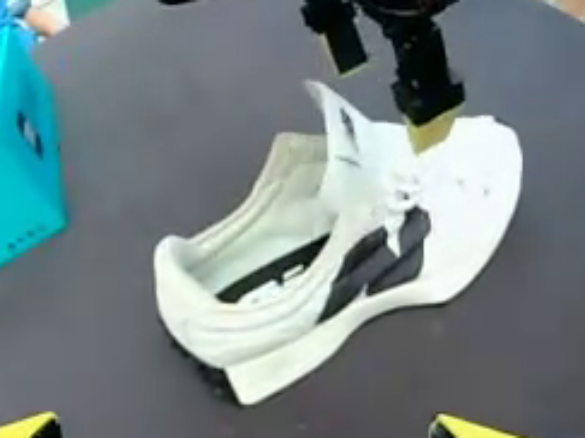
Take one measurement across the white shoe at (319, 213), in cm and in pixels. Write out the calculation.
True size ≈ 13.8 cm
Edges: (266, 164), (418, 305)
Size in the image = sqrt((418 - 266)^2 + (305 - 164)^2) = 207 px
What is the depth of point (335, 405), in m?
0.316
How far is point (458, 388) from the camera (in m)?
0.294
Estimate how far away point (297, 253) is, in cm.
35.2
